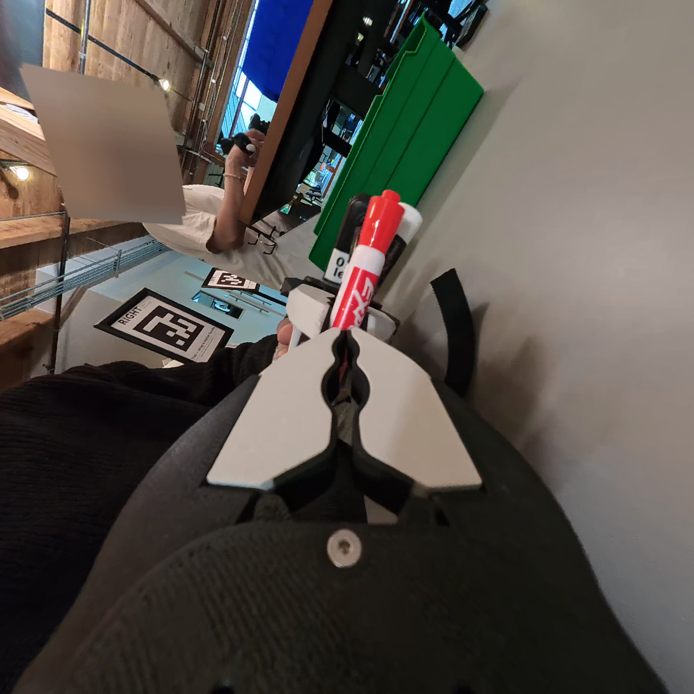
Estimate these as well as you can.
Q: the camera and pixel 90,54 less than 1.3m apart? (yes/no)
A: no
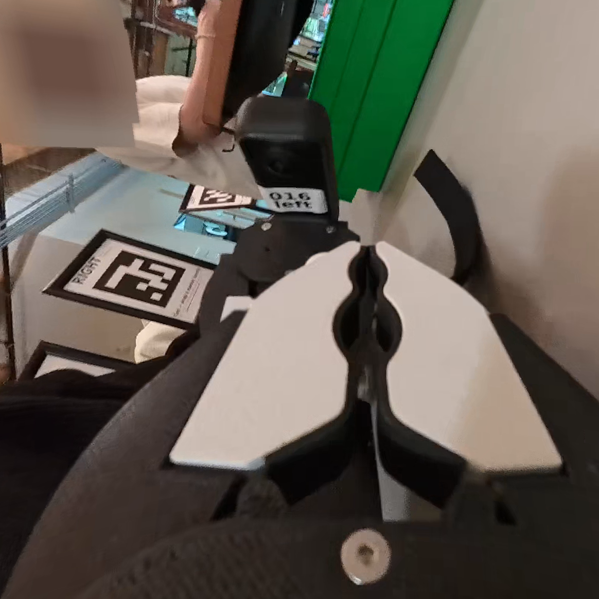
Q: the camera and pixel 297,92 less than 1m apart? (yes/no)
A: no
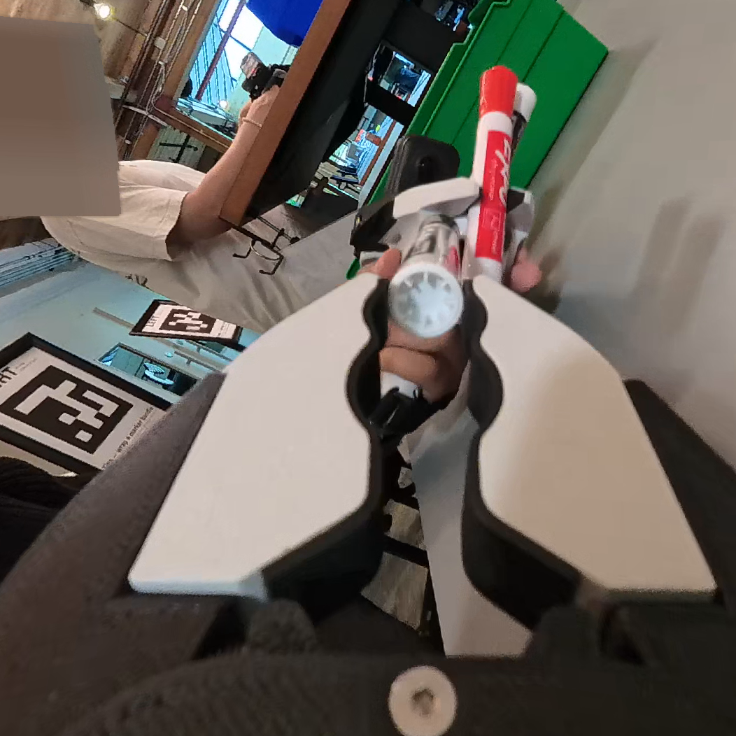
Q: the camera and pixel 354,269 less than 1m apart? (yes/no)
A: yes
